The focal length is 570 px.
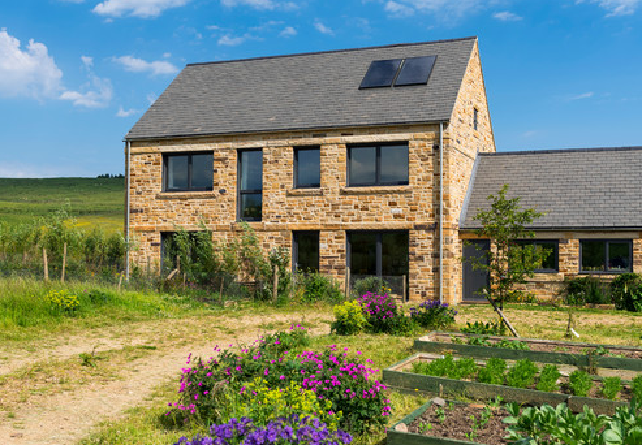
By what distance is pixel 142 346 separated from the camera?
10781 mm

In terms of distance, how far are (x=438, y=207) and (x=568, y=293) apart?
5166 mm

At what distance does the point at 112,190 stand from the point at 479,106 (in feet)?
202

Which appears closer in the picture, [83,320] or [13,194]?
[83,320]

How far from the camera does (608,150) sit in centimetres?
2100

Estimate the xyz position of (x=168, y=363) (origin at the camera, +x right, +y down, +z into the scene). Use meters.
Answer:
(-2.52, 2.34, 9.46)

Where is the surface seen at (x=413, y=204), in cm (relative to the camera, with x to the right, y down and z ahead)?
(302, -57, 1844)

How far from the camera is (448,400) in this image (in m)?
5.97

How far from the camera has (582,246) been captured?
18581 millimetres

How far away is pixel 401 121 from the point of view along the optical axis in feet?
60.2

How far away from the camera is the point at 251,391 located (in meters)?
5.44

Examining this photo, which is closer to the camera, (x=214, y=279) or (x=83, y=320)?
(x=83, y=320)

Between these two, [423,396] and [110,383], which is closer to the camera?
[423,396]

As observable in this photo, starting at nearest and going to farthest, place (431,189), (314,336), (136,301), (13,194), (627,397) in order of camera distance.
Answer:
(627,397) < (314,336) < (136,301) < (431,189) < (13,194)

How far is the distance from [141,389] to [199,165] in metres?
14.5

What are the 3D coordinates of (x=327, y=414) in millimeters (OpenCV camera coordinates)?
(56, 1623, 4769)

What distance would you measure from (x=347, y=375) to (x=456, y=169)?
14367mm

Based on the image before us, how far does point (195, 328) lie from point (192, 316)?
1.94 metres

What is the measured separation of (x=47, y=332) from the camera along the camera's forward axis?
1188 cm

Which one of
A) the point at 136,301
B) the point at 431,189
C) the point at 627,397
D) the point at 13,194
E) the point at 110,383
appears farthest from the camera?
the point at 13,194

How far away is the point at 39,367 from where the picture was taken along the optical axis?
8892mm

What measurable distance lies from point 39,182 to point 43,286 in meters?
74.0

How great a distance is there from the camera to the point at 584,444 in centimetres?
292
